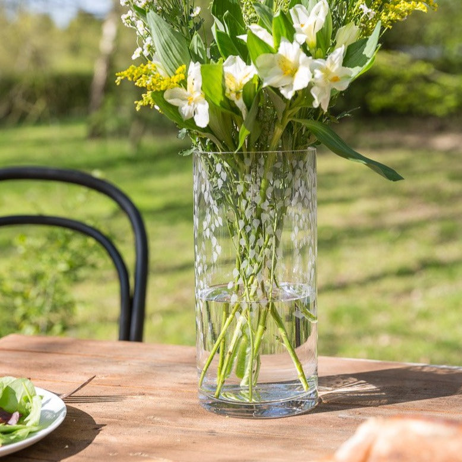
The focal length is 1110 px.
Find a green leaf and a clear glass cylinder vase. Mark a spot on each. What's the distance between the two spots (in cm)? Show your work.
Green leaf: at (345, 148), depth ≈ 103.6 cm
Clear glass cylinder vase: at (255, 281), depth ≈ 108.6 cm
Gap across the image ≈ 15.1 cm
Depth gap = 108.6 - 103.6 = 5.0 cm
Total distance = √(gap across the image² + depth gap²) = √(15.1² + 5.0²) = 15.9 cm
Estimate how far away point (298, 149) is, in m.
1.088
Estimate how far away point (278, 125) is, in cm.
106.3
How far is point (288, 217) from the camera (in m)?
1.090
